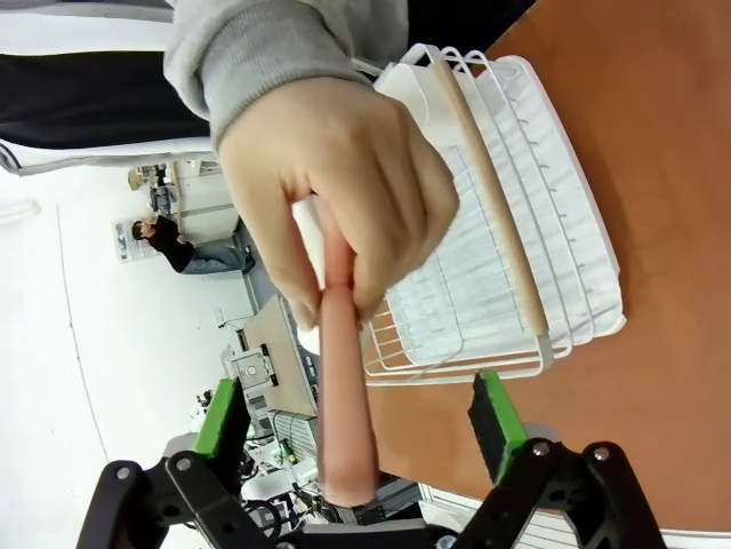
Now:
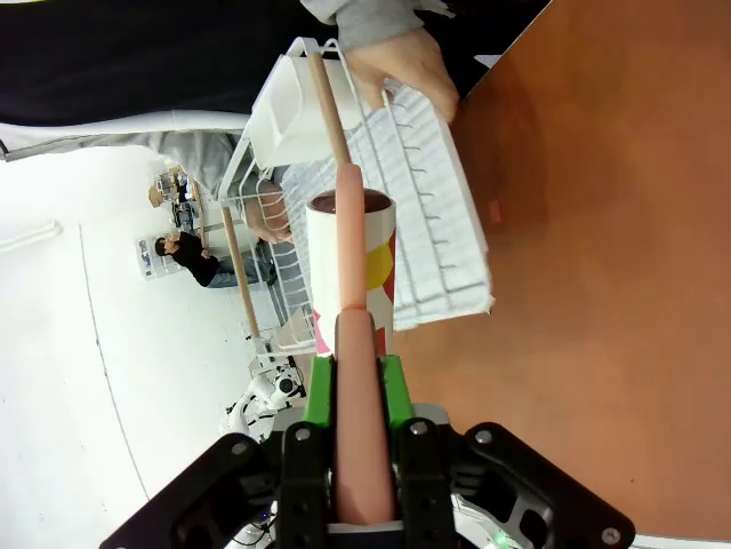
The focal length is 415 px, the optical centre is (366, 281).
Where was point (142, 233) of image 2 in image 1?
[119, 216]
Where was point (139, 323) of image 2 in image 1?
[113, 307]
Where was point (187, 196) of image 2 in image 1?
[166, 180]
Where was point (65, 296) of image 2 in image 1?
[40, 277]
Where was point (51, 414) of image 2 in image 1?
[23, 397]
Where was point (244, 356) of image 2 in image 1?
[217, 344]
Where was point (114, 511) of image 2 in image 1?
[83, 497]
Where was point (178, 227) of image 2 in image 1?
[155, 211]
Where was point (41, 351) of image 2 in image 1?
[14, 332]
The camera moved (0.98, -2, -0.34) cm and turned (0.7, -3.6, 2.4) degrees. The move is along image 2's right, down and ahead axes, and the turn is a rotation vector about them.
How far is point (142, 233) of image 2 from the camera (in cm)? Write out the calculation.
Match in image 1: (119, 216)
Lens distortion: too large to triangulate
Estimated depth ≈ 486.7 cm
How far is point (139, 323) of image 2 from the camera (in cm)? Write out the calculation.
Match in image 1: (113, 307)
Lens distortion: too large to triangulate
Estimated depth ≈ 461.6 cm
